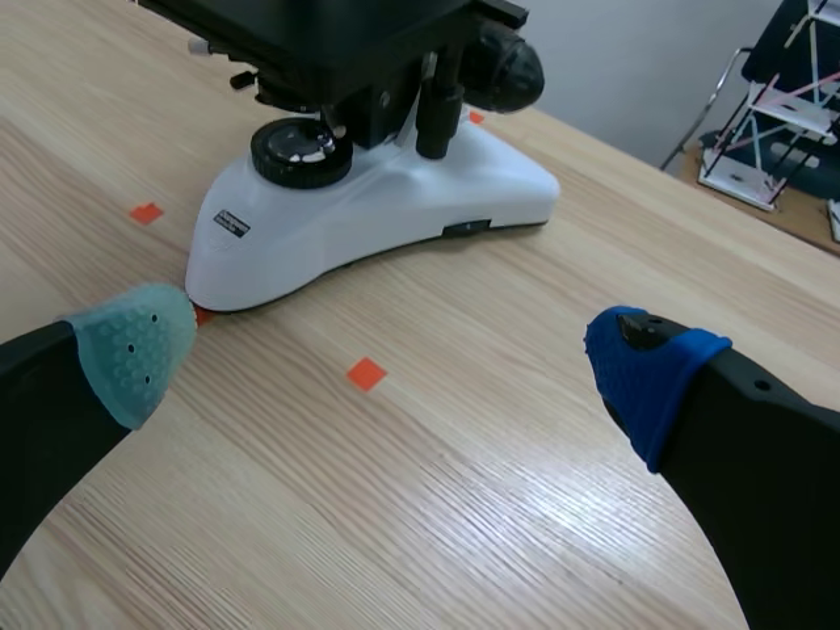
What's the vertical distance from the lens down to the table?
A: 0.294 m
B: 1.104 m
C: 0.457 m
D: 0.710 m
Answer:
A
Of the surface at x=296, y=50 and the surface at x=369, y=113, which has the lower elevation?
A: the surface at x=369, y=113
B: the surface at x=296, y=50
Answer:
A
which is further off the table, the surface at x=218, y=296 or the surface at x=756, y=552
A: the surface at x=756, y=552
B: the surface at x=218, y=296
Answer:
A
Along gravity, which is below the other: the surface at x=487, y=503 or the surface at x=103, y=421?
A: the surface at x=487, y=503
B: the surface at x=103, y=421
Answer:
A
